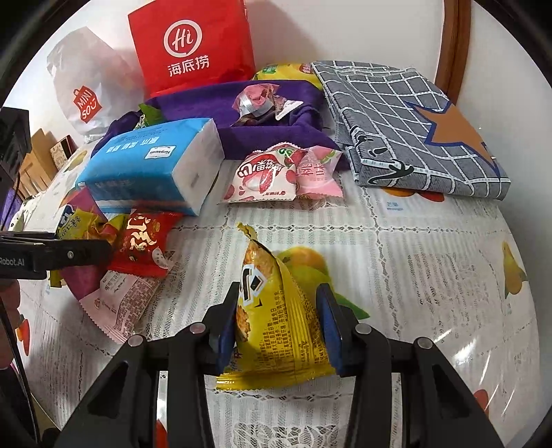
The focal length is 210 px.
farther from camera (the surface at 360,167 vs the surface at 350,388): The surface at 360,167
the surface at 359,63 depth from viewpoint: 30.7 cm
the surface at 271,288 distance from lens: 8.9 cm
